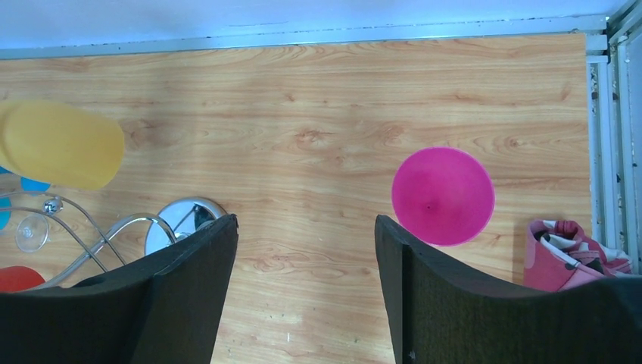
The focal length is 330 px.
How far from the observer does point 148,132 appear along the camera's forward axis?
55.2 centimetres

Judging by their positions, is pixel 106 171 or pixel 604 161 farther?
pixel 604 161

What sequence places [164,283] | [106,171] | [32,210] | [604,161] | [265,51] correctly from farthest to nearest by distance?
[32,210] > [265,51] > [604,161] > [106,171] > [164,283]

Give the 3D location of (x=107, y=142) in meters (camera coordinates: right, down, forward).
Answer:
(-0.206, -0.036, 0.316)

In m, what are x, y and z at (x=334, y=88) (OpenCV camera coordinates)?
(0.024, -0.137, 0.487)

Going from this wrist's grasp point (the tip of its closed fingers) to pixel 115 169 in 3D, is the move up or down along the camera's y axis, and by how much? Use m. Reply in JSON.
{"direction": "up", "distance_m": 0.030}

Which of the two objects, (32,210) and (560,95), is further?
(32,210)

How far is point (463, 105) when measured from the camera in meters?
0.438

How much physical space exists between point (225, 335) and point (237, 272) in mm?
88

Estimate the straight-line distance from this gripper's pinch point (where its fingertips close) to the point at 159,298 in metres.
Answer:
0.080

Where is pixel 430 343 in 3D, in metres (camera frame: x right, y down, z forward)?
(0.026, 0.038, 0.075)

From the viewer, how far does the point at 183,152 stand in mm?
528

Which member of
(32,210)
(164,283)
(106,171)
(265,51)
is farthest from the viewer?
(32,210)

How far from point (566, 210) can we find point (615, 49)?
9.06 inches

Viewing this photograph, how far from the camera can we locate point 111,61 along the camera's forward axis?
0.600 m

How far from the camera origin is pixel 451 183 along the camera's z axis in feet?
0.900

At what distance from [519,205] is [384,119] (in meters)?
0.204

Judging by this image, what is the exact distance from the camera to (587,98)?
15.97 inches

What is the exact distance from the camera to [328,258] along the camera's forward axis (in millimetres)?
444

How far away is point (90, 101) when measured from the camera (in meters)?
0.595

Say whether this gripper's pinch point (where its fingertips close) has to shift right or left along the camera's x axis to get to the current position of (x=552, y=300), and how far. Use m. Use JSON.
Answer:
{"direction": "right", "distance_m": 0.035}

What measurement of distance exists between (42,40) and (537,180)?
0.900 meters

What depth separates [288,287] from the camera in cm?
44.9

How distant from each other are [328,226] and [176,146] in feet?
0.938

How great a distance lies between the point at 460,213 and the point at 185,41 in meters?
0.546

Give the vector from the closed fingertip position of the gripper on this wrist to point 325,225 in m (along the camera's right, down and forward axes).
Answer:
(0.017, 0.044, 0.304)
